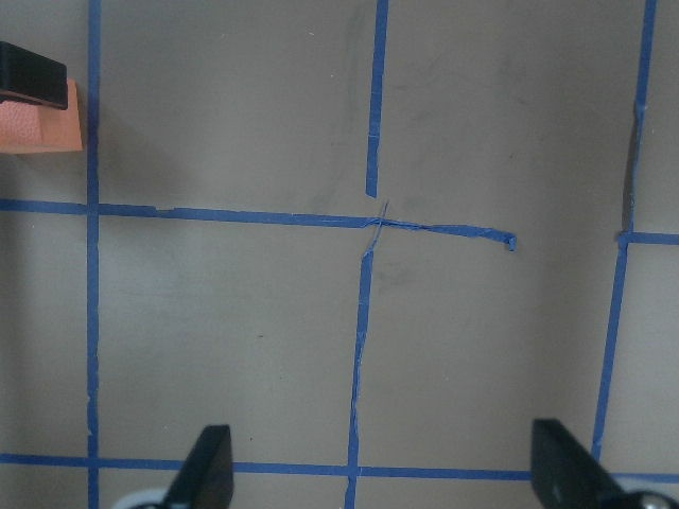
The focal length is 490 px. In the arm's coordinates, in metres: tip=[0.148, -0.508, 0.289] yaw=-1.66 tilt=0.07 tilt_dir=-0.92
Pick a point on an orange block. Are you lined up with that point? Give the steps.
Orange block: pixel (32, 127)
Where the gripper would land: (342, 300)
Gap right in the picture ≈ -0.228 m
Gap up in the picture ≈ 0.146 m
Picture right, in the arm's axes = (cos(yaw), sin(yaw)) = (cos(-1.66), sin(-1.66)) = (-0.089, -0.996)
Picture up, in the arm's axes = (-sin(yaw), cos(yaw)) = (0.996, -0.089)
Move = gap right × picture right + gap up × picture up = -0.228 × (-0.089, -0.996) + 0.146 × (0.996, -0.089) = (0.166, 0.214) m
New position = tip + move = (0.148, -0.508) + (0.166, 0.214) = (0.314, -0.294) m
Distance to move = √(0.166² + 0.214²) = 0.271 m
Lined up (within 0.02 m)? 0.271 ≥ 0.02, so no
